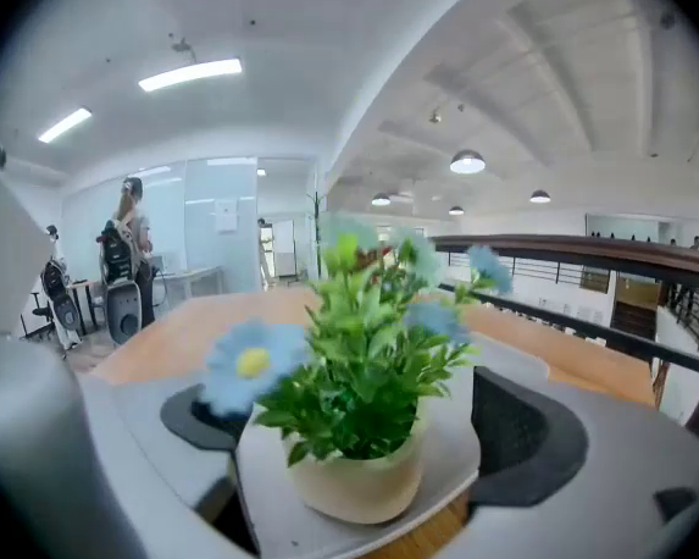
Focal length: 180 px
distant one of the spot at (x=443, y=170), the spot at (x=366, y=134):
spot at (x=443, y=170)
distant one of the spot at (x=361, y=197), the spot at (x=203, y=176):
spot at (x=361, y=197)
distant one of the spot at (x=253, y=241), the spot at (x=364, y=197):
spot at (x=364, y=197)
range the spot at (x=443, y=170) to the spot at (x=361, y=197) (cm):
279
